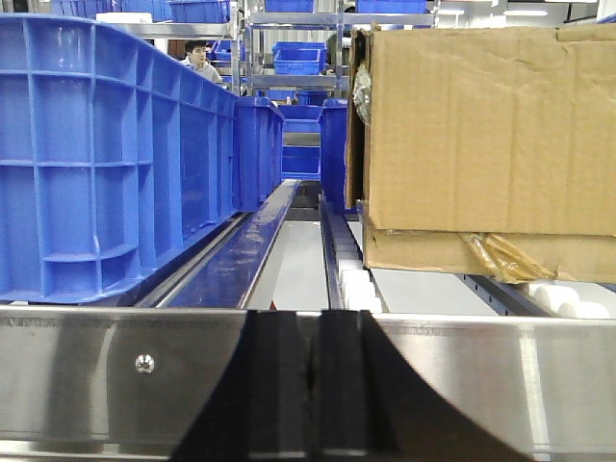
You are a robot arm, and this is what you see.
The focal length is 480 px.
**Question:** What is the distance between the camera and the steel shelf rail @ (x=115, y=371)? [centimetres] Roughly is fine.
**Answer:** 21 centimetres

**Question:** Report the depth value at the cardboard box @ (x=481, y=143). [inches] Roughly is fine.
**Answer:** 15 inches

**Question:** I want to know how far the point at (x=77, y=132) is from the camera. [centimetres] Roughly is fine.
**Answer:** 27 centimetres

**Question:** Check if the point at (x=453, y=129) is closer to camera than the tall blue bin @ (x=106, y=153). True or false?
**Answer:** false

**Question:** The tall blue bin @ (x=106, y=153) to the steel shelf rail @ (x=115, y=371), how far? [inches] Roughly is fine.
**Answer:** 5 inches

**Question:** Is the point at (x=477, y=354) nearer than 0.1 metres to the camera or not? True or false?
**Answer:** false

